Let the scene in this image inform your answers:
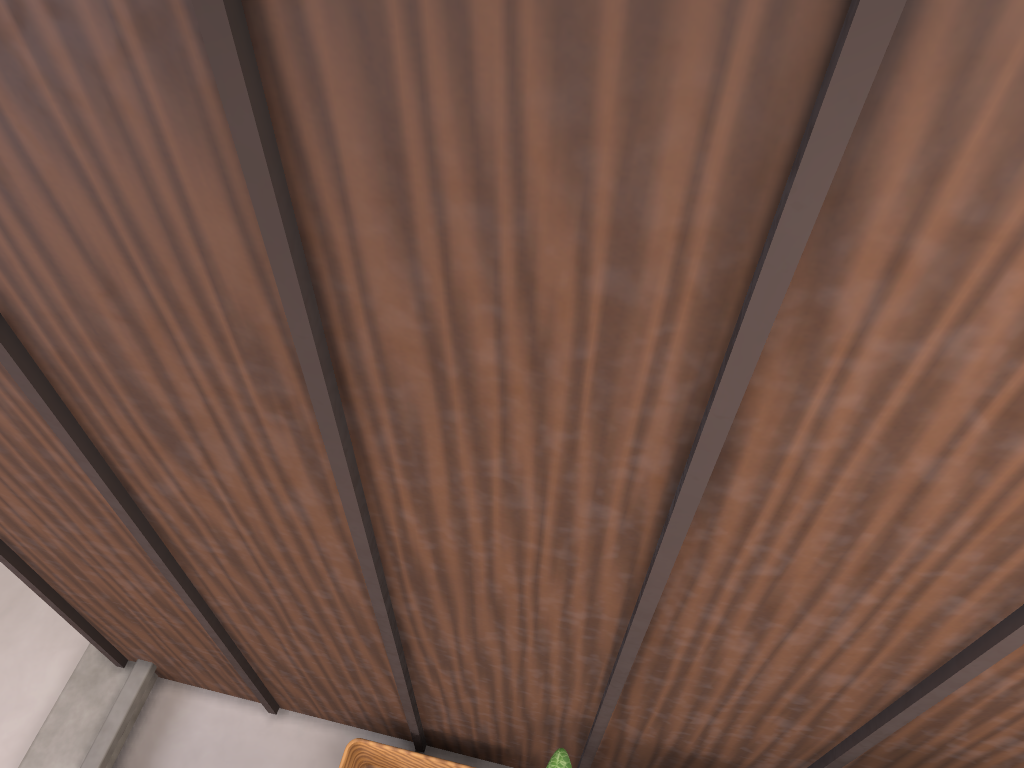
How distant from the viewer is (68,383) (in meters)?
1.28

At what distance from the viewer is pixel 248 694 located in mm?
2665

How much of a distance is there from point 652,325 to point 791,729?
1301 mm

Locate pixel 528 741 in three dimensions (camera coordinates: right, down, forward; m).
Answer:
(0.049, 1.065, 2.320)

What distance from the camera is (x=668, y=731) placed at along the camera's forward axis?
6.414ft

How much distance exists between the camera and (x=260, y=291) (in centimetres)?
98.7

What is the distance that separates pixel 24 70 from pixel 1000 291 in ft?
3.26

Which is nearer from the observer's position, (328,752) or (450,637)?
(450,637)

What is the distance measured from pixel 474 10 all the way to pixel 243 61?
22.2 cm

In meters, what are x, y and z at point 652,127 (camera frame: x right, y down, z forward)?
(0.124, -0.227, 0.689)

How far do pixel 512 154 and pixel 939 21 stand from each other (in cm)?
36.1

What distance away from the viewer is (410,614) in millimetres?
1737

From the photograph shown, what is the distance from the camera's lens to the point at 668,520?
1148mm

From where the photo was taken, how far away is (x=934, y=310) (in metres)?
0.77

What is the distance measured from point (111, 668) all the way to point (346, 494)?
1913mm

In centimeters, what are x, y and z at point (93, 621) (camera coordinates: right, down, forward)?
(-128.6, 73.0, 239.3)

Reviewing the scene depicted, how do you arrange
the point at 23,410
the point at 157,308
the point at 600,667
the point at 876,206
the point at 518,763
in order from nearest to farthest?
the point at 876,206 < the point at 157,308 < the point at 23,410 < the point at 600,667 < the point at 518,763

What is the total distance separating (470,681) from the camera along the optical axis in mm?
2007

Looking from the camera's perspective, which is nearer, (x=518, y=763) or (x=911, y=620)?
(x=911, y=620)

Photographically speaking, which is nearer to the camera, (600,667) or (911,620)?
(911,620)

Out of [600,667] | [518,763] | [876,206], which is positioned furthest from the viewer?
[518,763]

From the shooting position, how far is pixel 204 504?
60.31 inches

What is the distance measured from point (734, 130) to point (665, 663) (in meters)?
1.25
